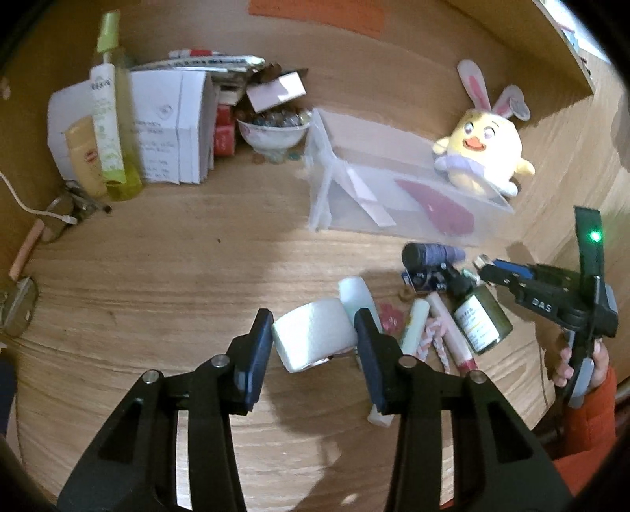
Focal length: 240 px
[request] Please report the distance between the lens and point <210, 323>.
[reply] around 152 millimeters
[request] Calculate the distance from point <374, 98> to point <428, 274>.
[reply] around 320 millimeters
[request] In this image, is point <275, 384> over 300 millimeters away from the camera? True or false?
[reply] false
